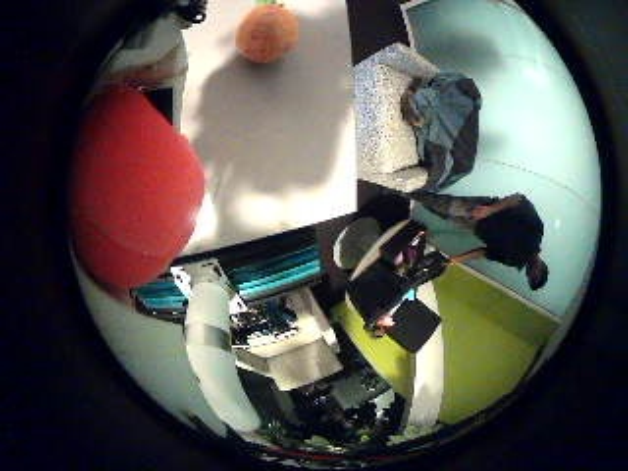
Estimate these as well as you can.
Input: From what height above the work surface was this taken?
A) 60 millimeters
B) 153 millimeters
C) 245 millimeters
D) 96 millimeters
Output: C) 245 millimeters
